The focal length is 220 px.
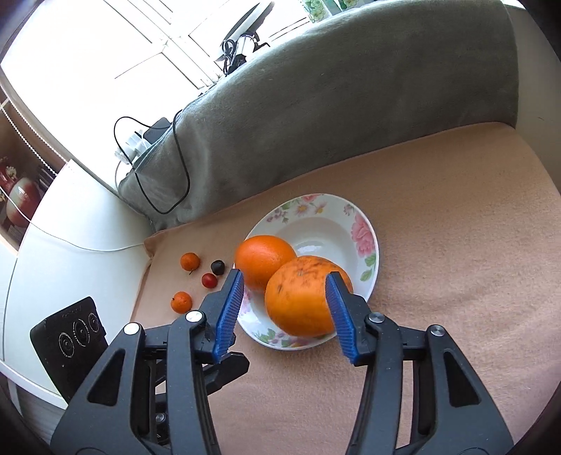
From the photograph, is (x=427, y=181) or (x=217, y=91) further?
(x=217, y=91)

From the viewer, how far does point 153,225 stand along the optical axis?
1.803 feet

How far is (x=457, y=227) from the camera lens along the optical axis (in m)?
0.16

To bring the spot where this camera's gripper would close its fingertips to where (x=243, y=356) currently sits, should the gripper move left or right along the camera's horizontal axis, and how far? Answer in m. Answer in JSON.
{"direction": "left", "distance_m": 0.026}

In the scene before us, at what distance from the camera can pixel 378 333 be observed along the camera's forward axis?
65mm

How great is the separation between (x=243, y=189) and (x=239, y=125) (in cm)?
12.0

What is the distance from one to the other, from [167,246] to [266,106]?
0.46 metres

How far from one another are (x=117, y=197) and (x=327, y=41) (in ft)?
2.05

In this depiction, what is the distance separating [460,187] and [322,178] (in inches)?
7.38

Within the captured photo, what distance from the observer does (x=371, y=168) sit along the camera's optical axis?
0.26m

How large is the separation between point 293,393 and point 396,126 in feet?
1.06

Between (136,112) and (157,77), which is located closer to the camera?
(136,112)

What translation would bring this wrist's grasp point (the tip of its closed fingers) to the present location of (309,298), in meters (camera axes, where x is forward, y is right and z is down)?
(0.015, 0.018, 0.018)

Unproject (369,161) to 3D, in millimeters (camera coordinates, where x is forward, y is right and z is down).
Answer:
(264, 116, -79)

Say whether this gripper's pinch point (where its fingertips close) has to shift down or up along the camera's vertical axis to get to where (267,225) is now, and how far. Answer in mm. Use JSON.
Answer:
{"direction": "up", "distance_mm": 31}

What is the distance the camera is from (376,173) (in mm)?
250

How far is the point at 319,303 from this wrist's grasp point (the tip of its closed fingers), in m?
0.04

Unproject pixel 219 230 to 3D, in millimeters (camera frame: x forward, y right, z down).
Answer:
(404, -120, 18)

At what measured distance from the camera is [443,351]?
0.05 metres

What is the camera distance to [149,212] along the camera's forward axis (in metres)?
0.51

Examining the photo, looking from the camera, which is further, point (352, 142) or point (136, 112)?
point (136, 112)

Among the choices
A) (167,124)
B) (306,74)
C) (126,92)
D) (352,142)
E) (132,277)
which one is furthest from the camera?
(126,92)

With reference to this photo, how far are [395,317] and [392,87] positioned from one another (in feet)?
0.77

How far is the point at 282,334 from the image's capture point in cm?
19.3

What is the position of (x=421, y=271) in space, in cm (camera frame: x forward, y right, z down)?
(16.6, 12.9, 4.7)

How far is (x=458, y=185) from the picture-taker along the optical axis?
0.17m

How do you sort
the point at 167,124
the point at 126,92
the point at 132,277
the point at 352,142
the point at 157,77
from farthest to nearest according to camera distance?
1. the point at 157,77
2. the point at 126,92
3. the point at 132,277
4. the point at 167,124
5. the point at 352,142
